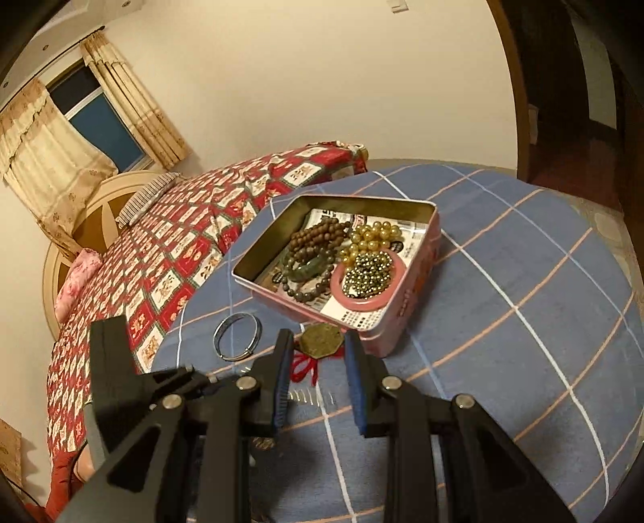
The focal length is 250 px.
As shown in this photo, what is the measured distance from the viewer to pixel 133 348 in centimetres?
36.6

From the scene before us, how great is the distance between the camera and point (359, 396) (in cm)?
7.2

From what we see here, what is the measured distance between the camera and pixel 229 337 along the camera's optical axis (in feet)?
0.925

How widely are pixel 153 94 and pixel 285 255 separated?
8.043 feet

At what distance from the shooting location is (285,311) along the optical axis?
24.5 cm

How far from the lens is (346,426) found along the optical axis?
0.537 ft

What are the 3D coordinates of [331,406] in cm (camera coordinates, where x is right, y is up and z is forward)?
(1.3, -10.8, 18.0)

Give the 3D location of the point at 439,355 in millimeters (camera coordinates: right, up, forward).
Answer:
(98, -64, 168)

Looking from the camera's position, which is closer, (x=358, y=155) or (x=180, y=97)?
(x=358, y=155)

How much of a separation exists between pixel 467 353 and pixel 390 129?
1.437 metres

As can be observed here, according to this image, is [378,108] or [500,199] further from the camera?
[378,108]

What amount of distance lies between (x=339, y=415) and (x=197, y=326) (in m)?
0.231

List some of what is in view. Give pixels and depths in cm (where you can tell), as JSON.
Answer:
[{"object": "brass medallion", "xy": [322, 340], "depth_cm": 12.0}, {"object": "pink tin box", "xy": [407, 306], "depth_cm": 19.0}, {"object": "round table", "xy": [543, 302]}, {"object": "silver bangle", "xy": [237, 336]}, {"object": "red tassel", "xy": [305, 368]}, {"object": "red patterned quilt", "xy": [168, 262], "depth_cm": 50.4}]

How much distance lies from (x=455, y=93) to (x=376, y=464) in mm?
1380

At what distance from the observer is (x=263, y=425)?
0.205 feet

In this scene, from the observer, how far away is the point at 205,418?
0.062m

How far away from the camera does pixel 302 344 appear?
11.9 centimetres
